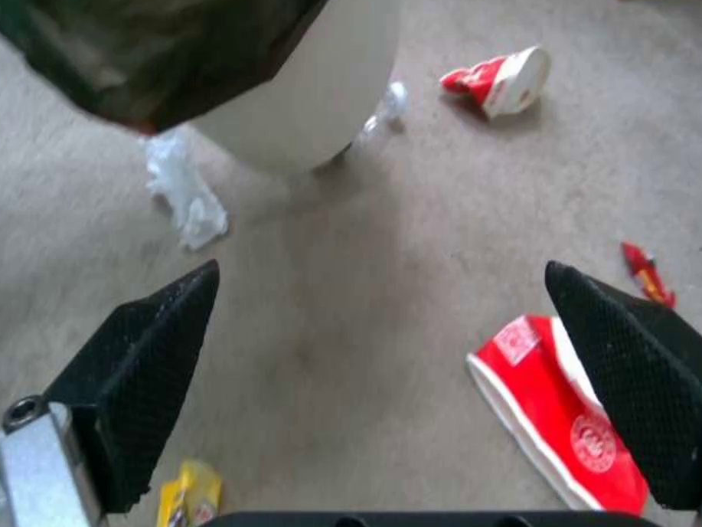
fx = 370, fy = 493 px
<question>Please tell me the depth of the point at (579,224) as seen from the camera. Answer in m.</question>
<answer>Around 0.463 m</answer>
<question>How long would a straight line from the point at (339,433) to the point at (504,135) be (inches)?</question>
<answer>Around 15.3 in</answer>
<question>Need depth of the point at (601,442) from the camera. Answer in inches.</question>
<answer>Around 12.9 in</answer>
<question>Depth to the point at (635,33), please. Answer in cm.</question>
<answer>Around 71.7 cm</answer>
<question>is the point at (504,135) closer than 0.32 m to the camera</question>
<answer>No</answer>
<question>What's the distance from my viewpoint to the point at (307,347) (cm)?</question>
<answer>Around 35.6 cm</answer>
